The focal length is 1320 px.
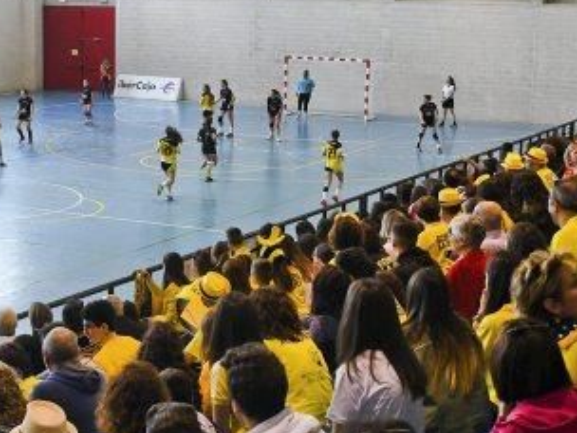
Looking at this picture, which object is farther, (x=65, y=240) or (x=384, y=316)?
(x=65, y=240)

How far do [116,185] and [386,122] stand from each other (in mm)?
15702

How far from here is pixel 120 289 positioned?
19829mm

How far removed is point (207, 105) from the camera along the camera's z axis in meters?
33.9

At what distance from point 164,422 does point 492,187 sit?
8.88 meters

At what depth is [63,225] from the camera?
24808 millimetres

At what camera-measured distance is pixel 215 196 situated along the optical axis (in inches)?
1115

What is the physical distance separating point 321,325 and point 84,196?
64.8 ft

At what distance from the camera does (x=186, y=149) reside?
35.8m

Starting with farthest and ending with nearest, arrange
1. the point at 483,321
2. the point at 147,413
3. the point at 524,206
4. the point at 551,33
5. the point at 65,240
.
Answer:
the point at 551,33
the point at 65,240
the point at 524,206
the point at 483,321
the point at 147,413

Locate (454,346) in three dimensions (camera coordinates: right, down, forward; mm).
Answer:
(863, 683, 6996)

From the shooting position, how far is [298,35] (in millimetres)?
46115

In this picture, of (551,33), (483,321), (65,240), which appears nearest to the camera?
(483,321)

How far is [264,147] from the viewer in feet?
121

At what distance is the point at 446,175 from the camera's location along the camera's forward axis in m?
16.9

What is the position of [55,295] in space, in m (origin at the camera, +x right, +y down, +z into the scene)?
(-3.44, 1.16, 19.31)

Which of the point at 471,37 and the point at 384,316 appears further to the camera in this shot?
the point at 471,37

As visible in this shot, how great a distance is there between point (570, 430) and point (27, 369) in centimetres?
567

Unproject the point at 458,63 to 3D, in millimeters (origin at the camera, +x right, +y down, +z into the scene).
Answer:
(5423, -4907, 43655)

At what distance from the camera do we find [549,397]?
508 cm

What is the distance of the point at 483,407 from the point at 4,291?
13.6 meters

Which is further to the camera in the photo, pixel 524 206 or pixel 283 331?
pixel 524 206

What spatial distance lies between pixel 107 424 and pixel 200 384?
1.75 metres
